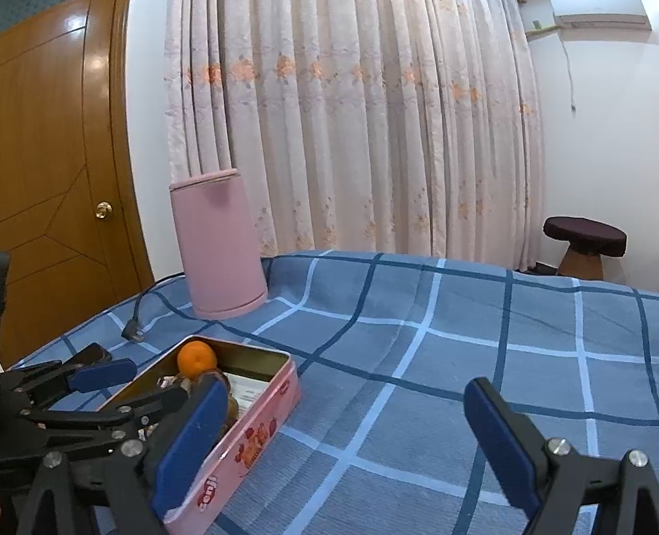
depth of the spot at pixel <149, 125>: 943 millimeters
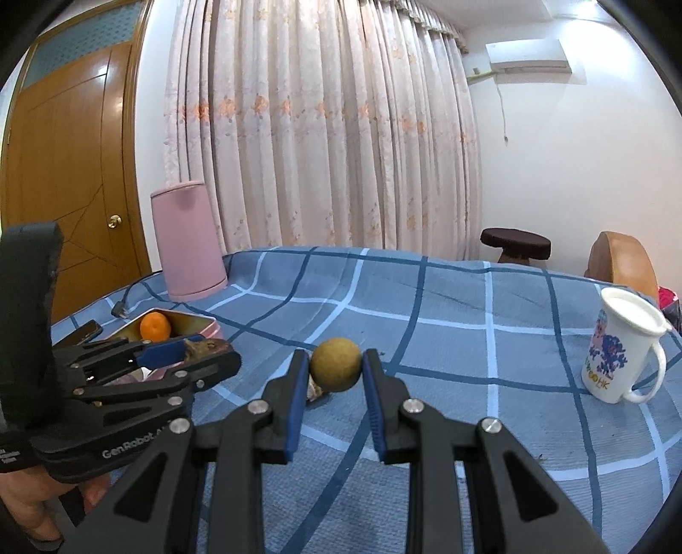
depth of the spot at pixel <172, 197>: 387 millimeters
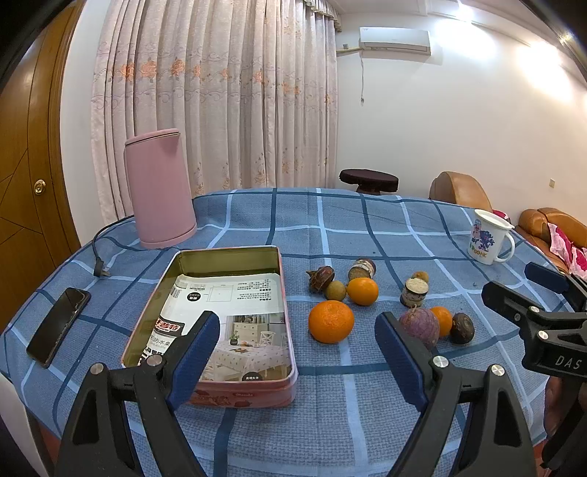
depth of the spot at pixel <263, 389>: 141 millimeters
